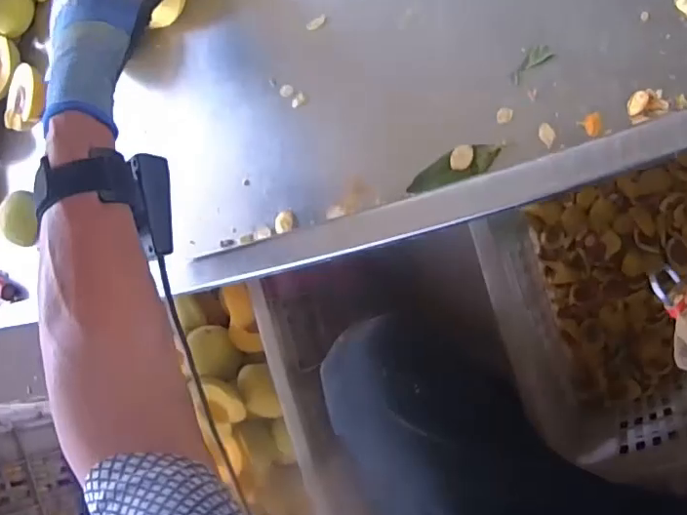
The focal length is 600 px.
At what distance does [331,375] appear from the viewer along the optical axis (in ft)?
1.410

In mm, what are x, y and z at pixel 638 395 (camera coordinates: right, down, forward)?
(335, 174, 625)

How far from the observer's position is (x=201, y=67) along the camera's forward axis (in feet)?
1.496

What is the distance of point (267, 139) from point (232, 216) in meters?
0.065

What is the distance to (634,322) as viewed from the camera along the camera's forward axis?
24.28 inches

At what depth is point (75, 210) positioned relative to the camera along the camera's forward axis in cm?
31.0

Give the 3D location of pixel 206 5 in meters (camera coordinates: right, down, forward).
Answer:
(-0.117, -0.205, 0.455)

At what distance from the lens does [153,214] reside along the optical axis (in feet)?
1.245

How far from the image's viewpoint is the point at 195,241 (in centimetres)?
46.2

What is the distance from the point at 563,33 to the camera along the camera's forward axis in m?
0.332

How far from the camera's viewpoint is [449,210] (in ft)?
1.067

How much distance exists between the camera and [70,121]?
32.9 cm

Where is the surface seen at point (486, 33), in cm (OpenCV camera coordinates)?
(9.2, -14.1, 35.5)
